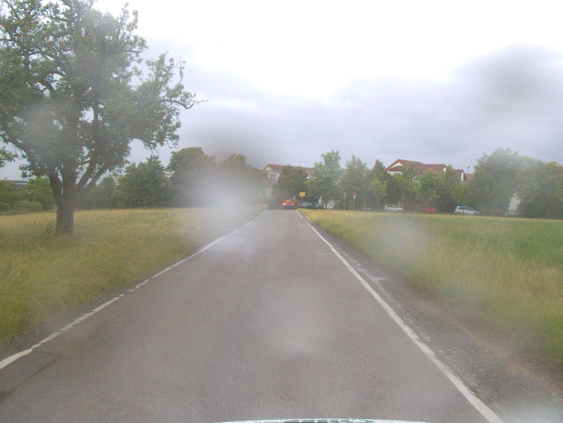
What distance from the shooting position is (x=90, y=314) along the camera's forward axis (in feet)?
26.2

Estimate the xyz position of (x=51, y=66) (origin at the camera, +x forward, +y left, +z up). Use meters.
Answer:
(17.17, 6.85, 4.13)

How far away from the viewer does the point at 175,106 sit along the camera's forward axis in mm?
18261

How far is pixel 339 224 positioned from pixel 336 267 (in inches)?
661

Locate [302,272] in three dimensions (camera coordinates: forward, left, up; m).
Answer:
(12.50, -0.47, -1.27)

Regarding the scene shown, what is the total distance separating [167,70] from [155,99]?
946 millimetres

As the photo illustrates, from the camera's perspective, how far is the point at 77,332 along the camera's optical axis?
6.89 metres

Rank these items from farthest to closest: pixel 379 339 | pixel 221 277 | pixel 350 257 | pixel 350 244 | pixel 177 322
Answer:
pixel 350 244 > pixel 350 257 > pixel 221 277 > pixel 177 322 > pixel 379 339

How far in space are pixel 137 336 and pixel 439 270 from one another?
6245 mm

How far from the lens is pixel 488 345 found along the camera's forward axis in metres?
6.30

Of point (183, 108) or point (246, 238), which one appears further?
point (246, 238)

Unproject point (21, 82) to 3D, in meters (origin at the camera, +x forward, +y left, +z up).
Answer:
(16.51, 7.44, 3.51)

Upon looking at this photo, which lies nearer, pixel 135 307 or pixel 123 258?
pixel 135 307

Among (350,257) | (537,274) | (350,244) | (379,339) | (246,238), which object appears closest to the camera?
(379,339)

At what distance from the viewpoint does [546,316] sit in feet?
20.3

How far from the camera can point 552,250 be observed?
513 inches

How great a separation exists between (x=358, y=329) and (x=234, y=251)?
1052cm

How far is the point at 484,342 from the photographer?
6.41 meters

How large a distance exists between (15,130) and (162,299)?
32.5 ft

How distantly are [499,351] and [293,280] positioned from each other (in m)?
5.64

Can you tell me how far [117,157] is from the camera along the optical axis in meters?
20.6

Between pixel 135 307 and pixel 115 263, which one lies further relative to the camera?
pixel 115 263

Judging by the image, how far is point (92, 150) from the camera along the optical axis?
21474mm
